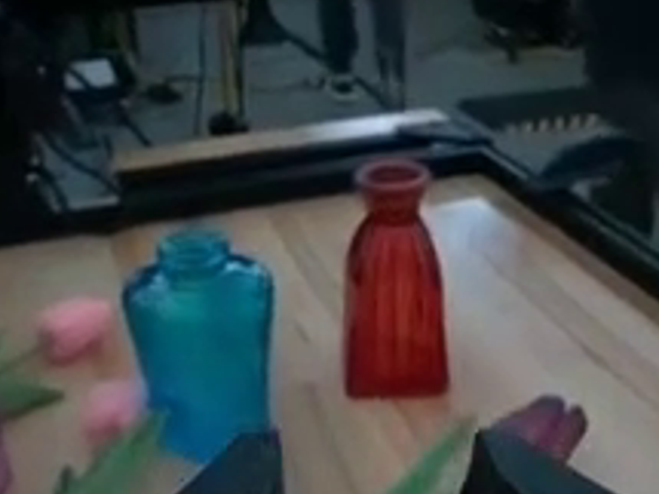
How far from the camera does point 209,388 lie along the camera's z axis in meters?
0.435

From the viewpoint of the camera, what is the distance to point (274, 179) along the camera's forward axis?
75.4cm

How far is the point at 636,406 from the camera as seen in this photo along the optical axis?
478 mm

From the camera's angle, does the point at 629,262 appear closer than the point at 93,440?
No

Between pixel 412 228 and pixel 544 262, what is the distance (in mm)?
178

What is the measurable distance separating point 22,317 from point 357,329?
0.222 meters

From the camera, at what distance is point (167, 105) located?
12.172 ft

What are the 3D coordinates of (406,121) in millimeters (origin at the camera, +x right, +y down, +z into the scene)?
(66, -109, 881)

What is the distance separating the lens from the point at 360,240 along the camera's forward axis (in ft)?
1.622

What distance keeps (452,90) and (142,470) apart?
3.692 m

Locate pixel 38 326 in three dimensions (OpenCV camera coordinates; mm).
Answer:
(-167, 46, 562)

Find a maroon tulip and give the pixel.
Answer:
[547,428]

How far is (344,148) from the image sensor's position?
81.4 centimetres

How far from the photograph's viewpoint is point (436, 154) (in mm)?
785

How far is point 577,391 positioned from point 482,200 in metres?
0.260

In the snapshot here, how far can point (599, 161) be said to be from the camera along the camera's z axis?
2.309 ft
